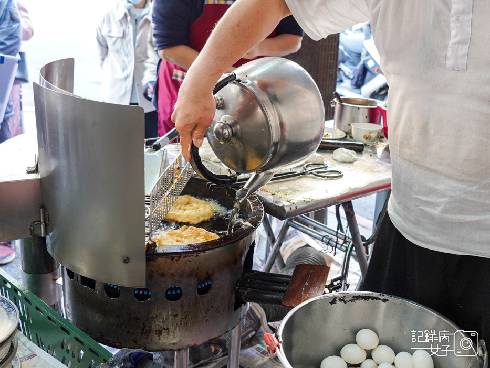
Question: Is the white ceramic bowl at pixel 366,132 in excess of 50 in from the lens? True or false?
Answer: true

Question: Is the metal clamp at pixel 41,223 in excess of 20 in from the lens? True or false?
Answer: true

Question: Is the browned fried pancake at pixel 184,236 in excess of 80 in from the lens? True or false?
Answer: false

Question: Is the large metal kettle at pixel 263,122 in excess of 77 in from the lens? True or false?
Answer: false

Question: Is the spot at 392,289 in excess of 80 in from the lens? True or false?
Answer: false

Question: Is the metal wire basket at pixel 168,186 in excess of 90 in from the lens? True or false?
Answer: false

